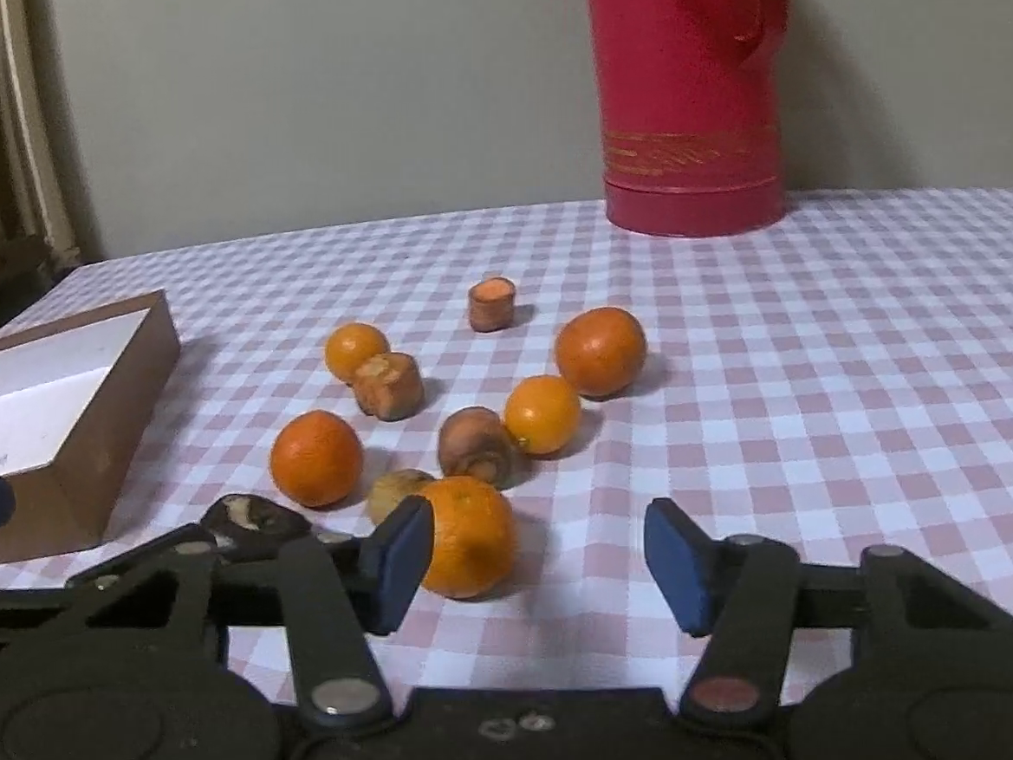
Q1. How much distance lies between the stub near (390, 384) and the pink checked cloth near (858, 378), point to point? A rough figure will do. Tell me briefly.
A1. Estimated: 22 centimeters.

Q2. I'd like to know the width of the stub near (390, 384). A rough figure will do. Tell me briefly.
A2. That'd be about 3 centimeters.

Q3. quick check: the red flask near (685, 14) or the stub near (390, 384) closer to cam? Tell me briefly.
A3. It looks like the stub is nearer.

